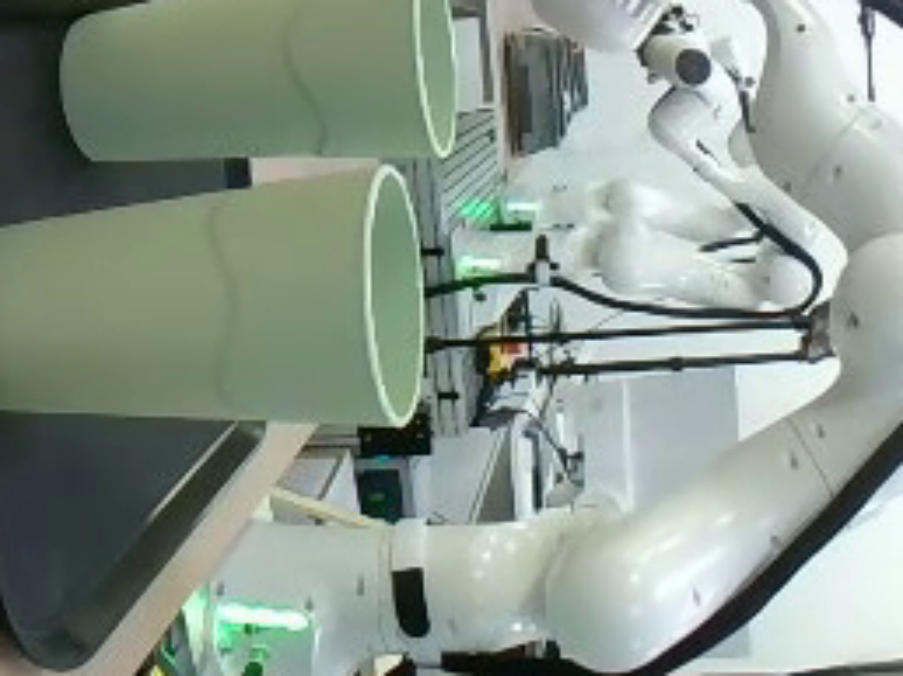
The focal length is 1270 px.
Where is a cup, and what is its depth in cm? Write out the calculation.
Location: (267, 299)
Edge pixels: (169, 199), (204, 417)
Apparent size = √((204 - 169)² + (417 - 199)²) = 221 px
Actual size ≈ 7.2 cm
Depth = focal length × actual size / apparent size = 1270 × 7.2 / 221 = 41.4 cm
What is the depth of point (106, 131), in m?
0.510
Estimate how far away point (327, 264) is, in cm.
37.3
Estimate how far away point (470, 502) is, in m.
2.995
